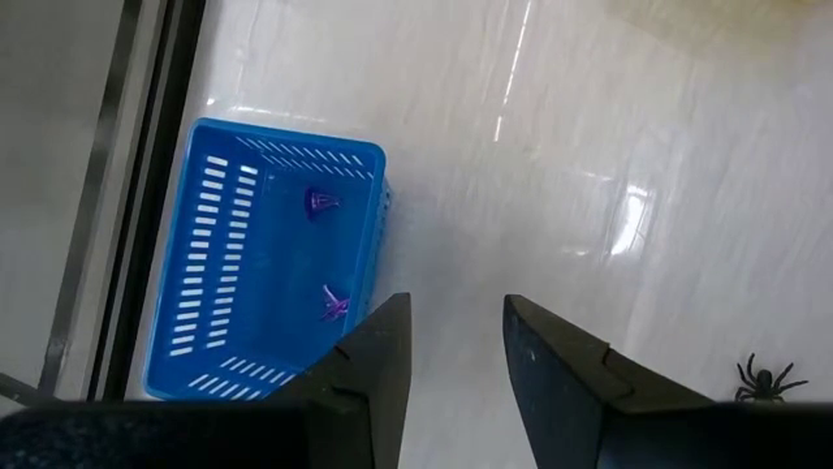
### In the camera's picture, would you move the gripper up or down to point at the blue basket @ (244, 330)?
down

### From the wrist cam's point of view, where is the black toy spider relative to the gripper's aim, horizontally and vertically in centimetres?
right by 16.3cm, then down by 8.7cm

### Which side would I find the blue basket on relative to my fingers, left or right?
left

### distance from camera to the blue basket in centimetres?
roughly 27.3cm

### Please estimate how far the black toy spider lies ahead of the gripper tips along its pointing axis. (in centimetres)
roughly 7.4cm

